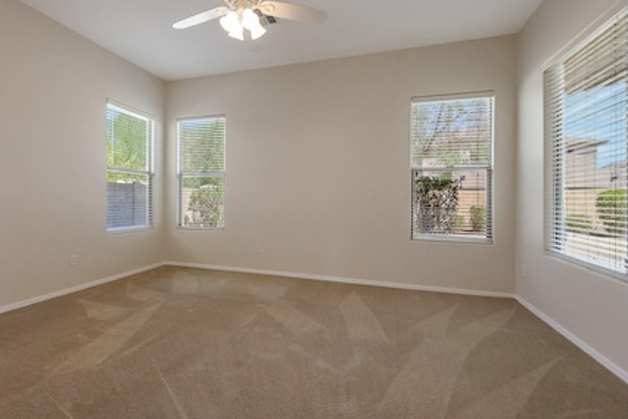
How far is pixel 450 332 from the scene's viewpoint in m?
2.71

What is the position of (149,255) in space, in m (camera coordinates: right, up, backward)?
(-2.38, -0.65, -4.42)

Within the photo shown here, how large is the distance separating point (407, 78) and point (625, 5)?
1.94m

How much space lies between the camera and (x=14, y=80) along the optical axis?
260cm

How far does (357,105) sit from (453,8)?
4.35 ft

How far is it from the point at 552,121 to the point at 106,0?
4008 mm

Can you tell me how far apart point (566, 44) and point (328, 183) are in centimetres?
246

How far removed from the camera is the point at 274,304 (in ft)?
10.4

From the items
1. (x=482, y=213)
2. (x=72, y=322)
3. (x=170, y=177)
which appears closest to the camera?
(x=72, y=322)

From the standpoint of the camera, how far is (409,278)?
12.8 feet

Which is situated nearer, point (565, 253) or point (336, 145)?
point (565, 253)

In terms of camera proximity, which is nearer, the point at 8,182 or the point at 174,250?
the point at 8,182

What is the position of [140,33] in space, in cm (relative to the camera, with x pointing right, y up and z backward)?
(-184, 185, -317)

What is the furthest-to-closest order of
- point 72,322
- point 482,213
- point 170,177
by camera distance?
point 170,177
point 482,213
point 72,322

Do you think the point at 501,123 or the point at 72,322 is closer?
the point at 72,322

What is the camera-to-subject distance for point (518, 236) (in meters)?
3.59

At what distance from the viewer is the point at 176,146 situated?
4.60m

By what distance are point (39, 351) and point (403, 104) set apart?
401cm

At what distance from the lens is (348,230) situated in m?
4.06

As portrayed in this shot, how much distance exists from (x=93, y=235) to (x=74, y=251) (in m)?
0.29

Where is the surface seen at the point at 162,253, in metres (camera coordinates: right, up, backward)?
(-2.31, -0.65, -4.70)

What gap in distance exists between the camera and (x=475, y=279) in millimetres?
3762

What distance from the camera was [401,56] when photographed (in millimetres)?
3843
